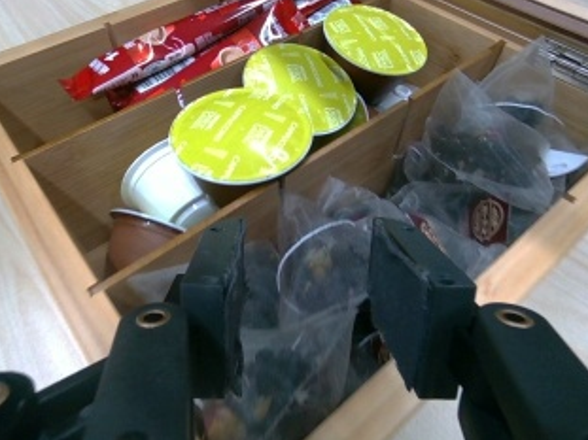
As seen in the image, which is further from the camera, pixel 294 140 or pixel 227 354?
pixel 294 140

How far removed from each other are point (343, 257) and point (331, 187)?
3.9cm

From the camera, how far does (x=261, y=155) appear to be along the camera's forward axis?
143mm

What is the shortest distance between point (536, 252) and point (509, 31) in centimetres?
12.8

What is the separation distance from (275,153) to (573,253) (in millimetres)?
176

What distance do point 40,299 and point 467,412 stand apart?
197 mm

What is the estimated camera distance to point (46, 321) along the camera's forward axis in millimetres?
186

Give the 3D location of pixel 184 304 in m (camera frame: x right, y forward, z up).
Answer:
(-0.019, 0.070, -0.015)

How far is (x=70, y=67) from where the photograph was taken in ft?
0.664

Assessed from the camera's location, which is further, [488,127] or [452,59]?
[452,59]

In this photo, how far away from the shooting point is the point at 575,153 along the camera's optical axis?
6.99 inches

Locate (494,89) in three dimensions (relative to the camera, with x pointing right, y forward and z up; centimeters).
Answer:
(8.8, 18.6, 5.8)

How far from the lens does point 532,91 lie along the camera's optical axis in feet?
0.594

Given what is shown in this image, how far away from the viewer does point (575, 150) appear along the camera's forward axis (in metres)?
0.179

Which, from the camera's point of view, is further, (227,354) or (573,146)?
(573,146)

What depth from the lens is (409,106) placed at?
175 mm

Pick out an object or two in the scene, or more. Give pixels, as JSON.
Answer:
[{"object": "clear tea bag", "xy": [316, 270]}]

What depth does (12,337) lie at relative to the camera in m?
0.181
